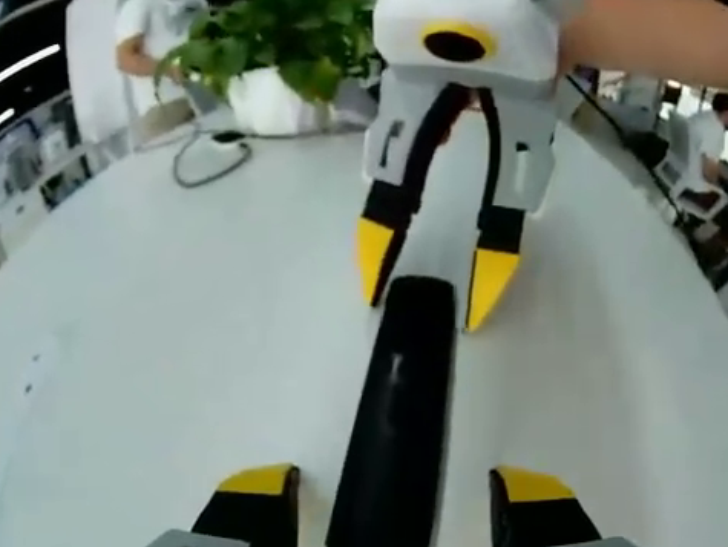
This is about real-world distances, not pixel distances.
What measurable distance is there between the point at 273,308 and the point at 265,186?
20.8 cm

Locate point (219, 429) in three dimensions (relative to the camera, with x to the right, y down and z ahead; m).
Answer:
(-0.078, 0.079, 0.144)

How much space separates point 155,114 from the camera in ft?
2.884

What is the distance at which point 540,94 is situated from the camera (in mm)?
114

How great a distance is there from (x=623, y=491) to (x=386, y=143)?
214mm

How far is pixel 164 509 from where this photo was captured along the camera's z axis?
0.353ft

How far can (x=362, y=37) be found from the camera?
38.8cm

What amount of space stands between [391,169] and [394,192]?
0.012 meters

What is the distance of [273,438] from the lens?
140 mm

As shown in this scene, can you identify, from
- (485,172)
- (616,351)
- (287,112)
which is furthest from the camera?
(287,112)

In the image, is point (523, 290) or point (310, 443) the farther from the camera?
point (523, 290)

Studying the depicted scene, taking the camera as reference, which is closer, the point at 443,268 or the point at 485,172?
the point at 443,268

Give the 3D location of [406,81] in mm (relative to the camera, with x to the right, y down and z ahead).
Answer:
(18, -94, 138)

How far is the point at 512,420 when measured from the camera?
0.137 meters

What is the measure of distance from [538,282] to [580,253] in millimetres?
68

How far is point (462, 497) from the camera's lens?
0.112m

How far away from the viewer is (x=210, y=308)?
21.3 cm

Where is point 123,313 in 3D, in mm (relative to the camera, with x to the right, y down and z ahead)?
(-205, 27, 219)

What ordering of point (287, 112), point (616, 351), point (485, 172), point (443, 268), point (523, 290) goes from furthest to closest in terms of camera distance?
point (287, 112) > point (485, 172) > point (443, 268) > point (523, 290) > point (616, 351)

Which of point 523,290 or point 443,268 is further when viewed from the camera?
point 443,268

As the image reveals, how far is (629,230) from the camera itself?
26.3cm

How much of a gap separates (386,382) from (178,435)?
0.120m

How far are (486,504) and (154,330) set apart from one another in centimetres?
23.6
